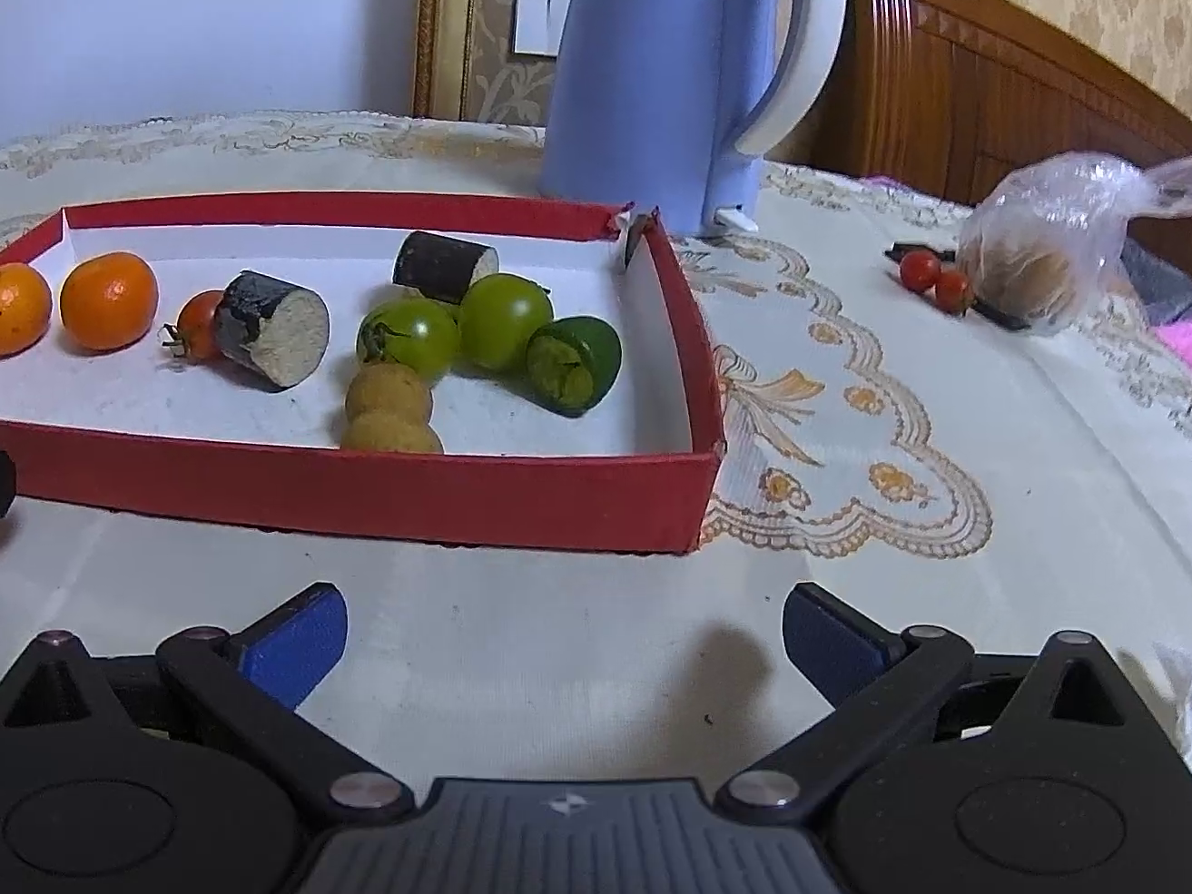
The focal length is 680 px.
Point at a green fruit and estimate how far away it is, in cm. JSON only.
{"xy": [506, 308], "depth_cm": 23.6}
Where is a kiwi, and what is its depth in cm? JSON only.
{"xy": [384, 386], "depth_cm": 19.6}
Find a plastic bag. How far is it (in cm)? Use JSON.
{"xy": [1035, 250], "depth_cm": 32.0}
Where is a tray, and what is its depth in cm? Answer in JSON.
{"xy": [112, 435], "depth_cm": 14.8}
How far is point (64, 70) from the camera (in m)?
0.732
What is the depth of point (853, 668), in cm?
9.7
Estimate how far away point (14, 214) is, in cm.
37.7
